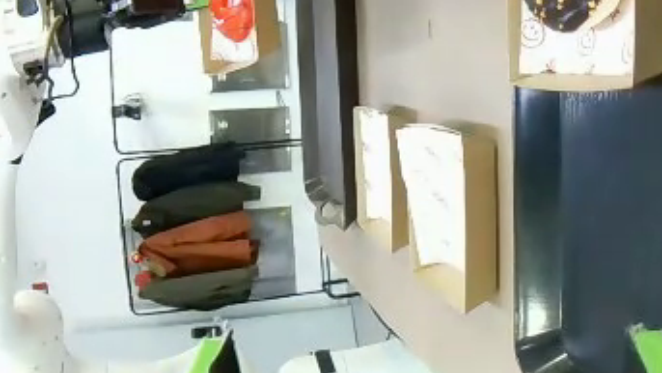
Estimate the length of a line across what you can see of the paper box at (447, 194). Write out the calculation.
Real size ≈ 15.1 cm
Endpoints: (445, 129), (453, 306)
Apparent size = √((453 - 445)² + (306 - 129)²) = 177 px
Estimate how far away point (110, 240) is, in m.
4.24
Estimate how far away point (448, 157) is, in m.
0.61
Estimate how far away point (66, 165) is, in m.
4.14
